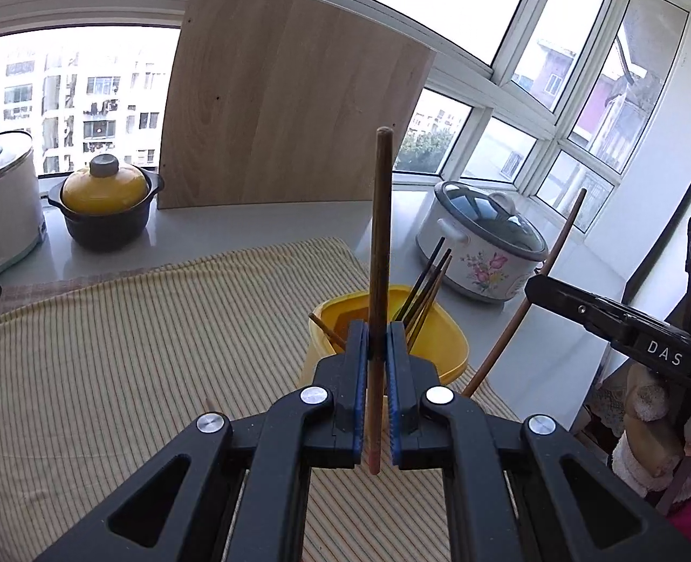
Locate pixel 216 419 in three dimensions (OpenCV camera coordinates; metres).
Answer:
(-0.031, 0.034, 0.071)

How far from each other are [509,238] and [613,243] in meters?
1.181

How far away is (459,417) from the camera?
71 millimetres

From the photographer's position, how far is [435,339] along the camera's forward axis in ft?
1.131

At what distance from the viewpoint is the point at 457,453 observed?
0.061 metres

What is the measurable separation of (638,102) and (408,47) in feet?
5.050

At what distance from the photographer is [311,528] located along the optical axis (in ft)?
0.826

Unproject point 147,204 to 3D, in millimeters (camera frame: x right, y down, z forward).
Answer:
(-296, -104, 421)

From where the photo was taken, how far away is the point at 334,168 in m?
0.696

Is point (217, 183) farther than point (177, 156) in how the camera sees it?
Yes

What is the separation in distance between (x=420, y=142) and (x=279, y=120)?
0.567 meters

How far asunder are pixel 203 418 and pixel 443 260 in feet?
0.998

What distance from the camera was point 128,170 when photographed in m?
0.410

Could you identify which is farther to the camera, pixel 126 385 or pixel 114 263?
pixel 114 263

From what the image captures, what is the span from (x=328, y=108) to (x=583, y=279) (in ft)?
3.347

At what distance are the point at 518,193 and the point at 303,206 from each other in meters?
1.314

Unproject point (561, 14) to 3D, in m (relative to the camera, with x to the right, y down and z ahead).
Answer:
(0.858, -1.057, 0.792)

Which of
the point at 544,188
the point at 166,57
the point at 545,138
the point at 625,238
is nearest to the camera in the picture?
the point at 166,57

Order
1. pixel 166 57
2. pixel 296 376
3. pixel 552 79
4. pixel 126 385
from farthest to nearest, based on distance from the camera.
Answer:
1. pixel 552 79
2. pixel 166 57
3. pixel 296 376
4. pixel 126 385

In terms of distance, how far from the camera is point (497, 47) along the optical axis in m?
0.817

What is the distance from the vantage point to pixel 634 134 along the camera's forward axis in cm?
108.7

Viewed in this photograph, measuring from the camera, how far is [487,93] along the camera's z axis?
2.814ft
